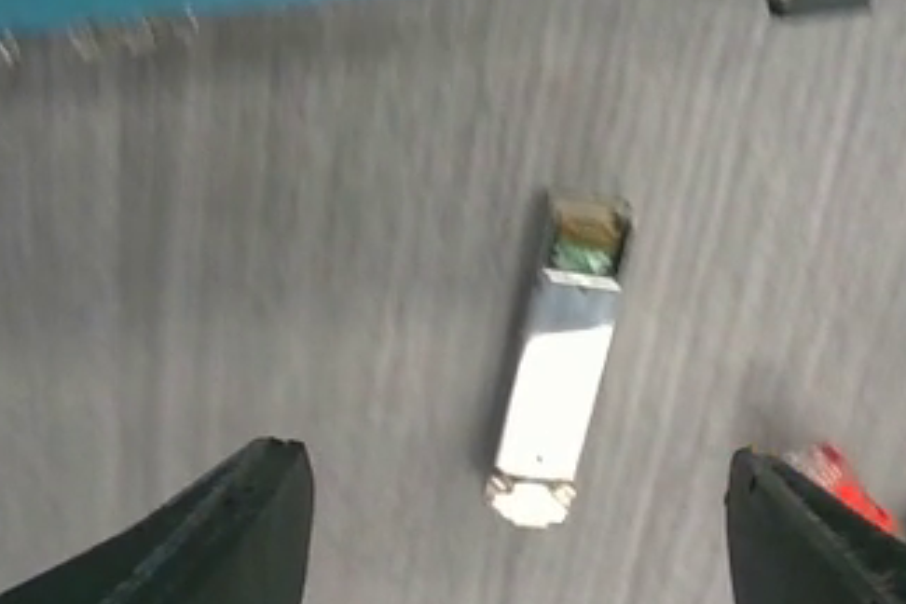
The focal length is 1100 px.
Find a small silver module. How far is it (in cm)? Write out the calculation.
Location: (569, 331)
Endpoints: (524, 527), (596, 199)
Span in pixels = √((596 - 524)² + (527 - 199)²) = 336 px
Actual span ≈ 5.8 cm
Depth = focal length · actual span / span in pixels = 1100 · 5.8 / 336 = 19.0 cm
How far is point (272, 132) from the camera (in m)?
0.164
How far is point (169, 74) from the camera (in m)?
0.158
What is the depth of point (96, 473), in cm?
18.4
